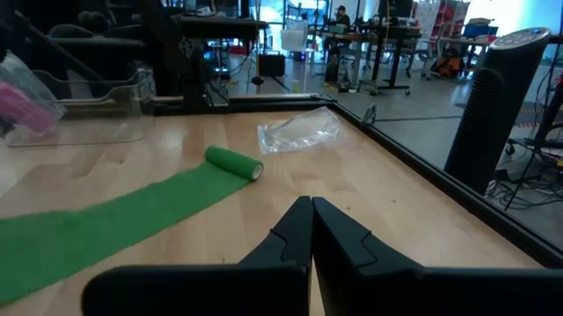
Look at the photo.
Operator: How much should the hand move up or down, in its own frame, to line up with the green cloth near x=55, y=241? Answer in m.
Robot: Shift 0.129 metres down.
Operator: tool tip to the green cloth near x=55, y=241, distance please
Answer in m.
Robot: About 0.320 metres straight-line.
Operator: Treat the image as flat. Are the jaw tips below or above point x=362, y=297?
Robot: The jaw tips appear above point x=362, y=297 in the image.
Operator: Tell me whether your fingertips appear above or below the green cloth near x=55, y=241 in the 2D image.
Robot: The fingertips appear above the green cloth near x=55, y=241 in the 2D image.
